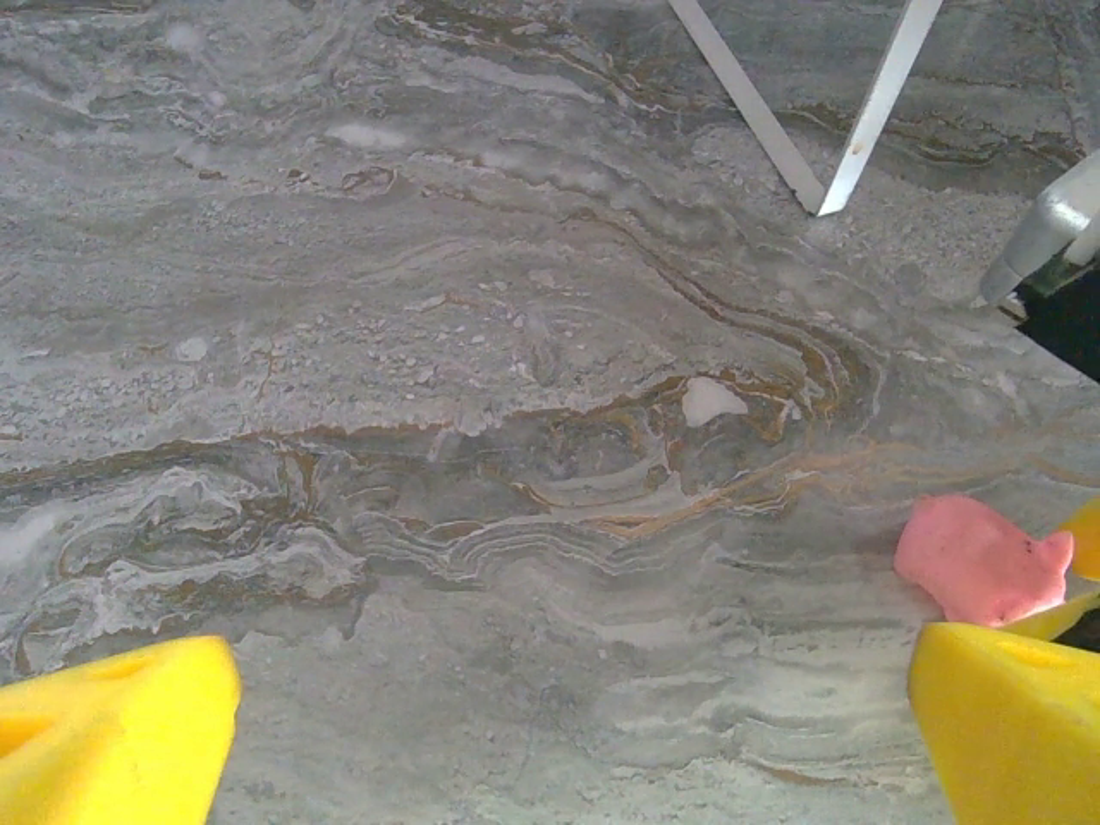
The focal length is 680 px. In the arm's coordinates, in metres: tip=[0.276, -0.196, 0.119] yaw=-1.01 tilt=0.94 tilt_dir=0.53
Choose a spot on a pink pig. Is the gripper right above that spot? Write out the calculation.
Pink pig: at (980, 557)
Where the gripper would land: (552, 721)
Offset right in the picture ≈ 0.116 m
Offset up in the picture ≈ 0.039 m
Picture right, in the arm's axes = (cos(yaw), sin(yaw)) = (cos(-1.01), sin(-1.01)) = (0.532, -0.847)
Picture up, in the arm's axes = (-sin(yaw), cos(yaw)) = (0.847, 0.532)
Move = offset right * picture right + offset up * picture up = 0.116 * (0.532, -0.847) + 0.039 * (0.847, 0.532) = (0.095, -0.078) m
Goal = tip + move = (0.276, -0.196) + (0.095, -0.078) = (0.371, -0.274) m
Length of the move = sqrt(0.095^2 + (-0.078)^2) = 0.123 m
Lined up (within 0.02 m)? 0.123 >= 0.02, so no
